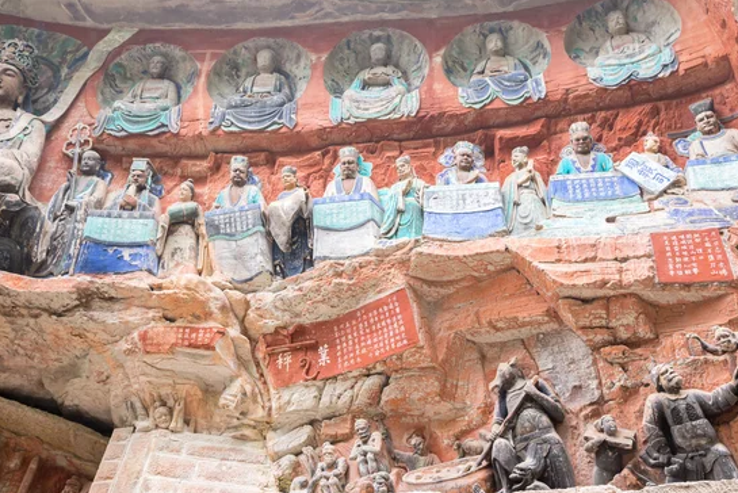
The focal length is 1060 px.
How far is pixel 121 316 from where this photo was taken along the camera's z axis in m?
9.07

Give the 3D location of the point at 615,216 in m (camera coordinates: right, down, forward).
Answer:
(2.15, -0.27, 9.23)

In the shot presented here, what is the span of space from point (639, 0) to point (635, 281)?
4.31 m

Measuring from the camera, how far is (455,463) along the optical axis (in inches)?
332

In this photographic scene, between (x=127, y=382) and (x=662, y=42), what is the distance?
21.0ft

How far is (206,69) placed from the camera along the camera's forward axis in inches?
470

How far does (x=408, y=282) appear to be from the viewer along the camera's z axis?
357 inches

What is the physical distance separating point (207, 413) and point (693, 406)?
4163mm

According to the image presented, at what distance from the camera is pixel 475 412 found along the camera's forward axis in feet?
29.2

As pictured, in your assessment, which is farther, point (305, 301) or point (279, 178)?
point (279, 178)

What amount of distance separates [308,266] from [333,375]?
1.21m

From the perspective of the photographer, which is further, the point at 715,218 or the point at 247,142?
the point at 247,142

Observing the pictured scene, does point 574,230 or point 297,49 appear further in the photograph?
point 297,49

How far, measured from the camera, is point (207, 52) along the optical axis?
12.1 meters

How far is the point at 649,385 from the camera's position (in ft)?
27.4

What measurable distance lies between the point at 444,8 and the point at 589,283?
4.72m

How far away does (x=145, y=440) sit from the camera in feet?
29.9

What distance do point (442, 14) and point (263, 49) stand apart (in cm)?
207

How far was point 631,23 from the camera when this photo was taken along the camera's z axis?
11437 mm

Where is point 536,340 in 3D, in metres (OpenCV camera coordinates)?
(1.43, 0.80, 9.03)

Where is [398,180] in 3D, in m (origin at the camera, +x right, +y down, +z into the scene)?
(0.30, -0.65, 10.52)
